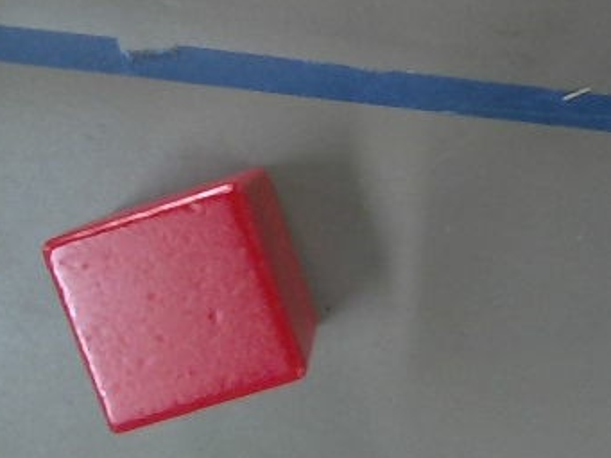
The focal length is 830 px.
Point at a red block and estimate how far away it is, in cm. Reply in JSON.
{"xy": [183, 296], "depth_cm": 19.1}
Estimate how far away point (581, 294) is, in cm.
23.7
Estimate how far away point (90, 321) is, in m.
0.192
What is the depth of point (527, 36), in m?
0.225
